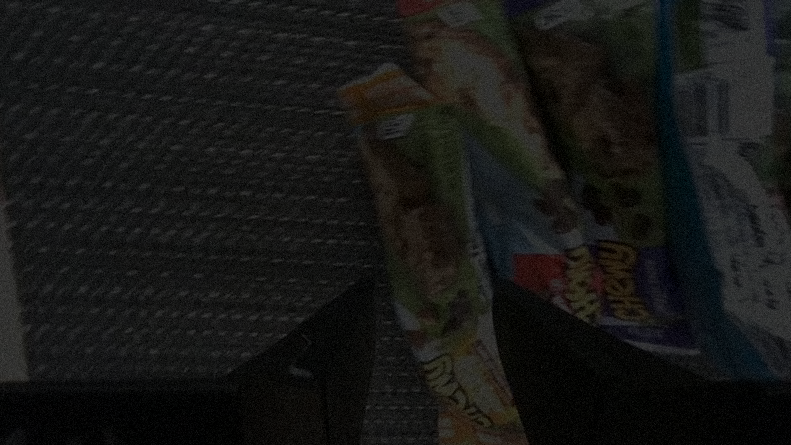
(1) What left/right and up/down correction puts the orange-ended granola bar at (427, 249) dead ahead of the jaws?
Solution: The in-plane displacement between the gripper axis and the orange-ended granola bar at (427, 249) amounts to 2 mm to the left and 11 mm up.
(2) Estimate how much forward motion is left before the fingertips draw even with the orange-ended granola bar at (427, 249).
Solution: Counting only the direction the gripper points, the orange-ended granola bar at (427, 249) is ahead of the jaw tips by 7 mm.
